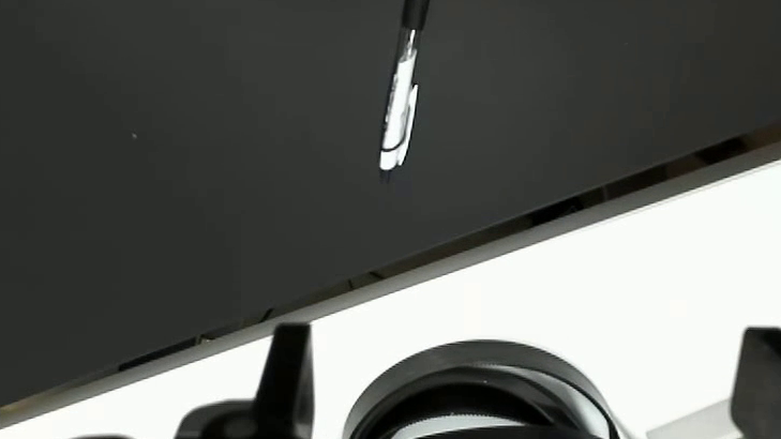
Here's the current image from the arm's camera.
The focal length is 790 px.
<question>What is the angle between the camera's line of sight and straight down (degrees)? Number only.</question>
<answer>29</answer>
